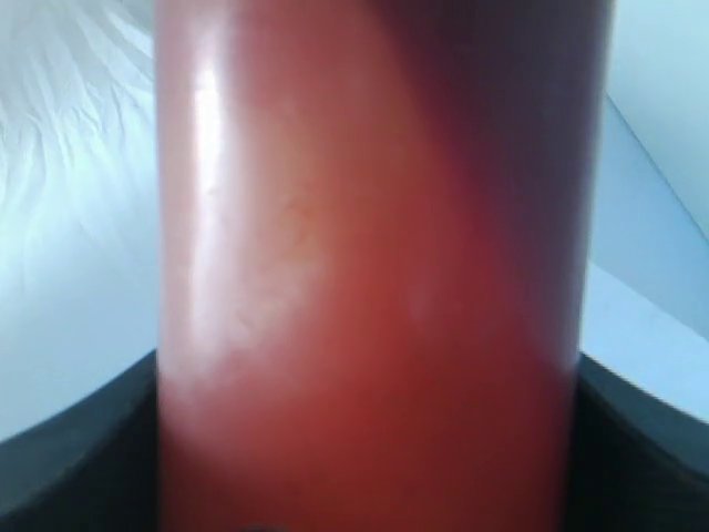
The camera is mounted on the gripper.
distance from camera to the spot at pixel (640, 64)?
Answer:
34.2 cm
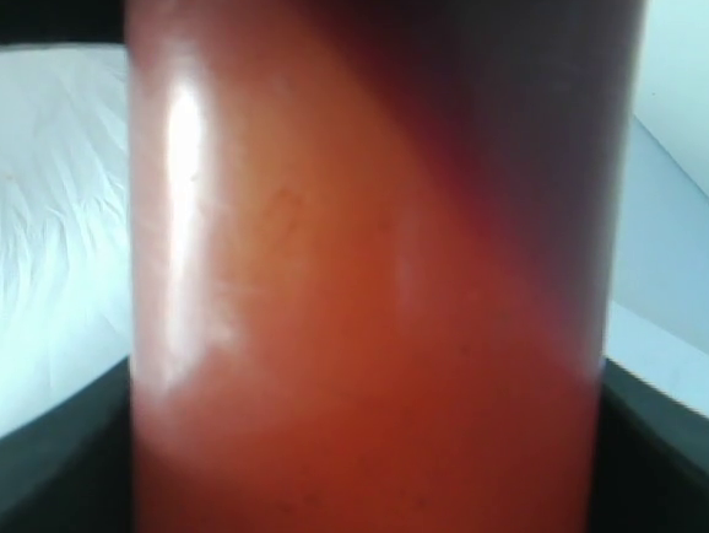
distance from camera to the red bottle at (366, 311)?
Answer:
7.2 cm
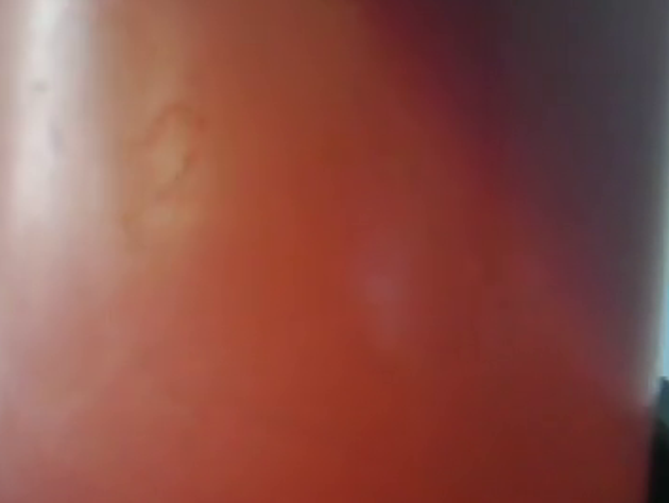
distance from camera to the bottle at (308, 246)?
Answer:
7.1 cm
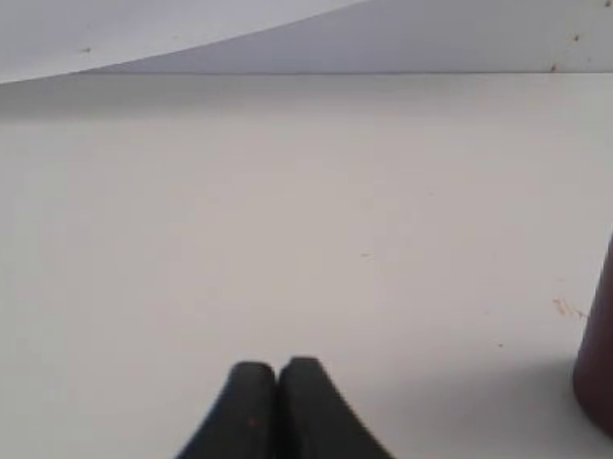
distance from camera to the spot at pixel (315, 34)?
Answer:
64.5 cm
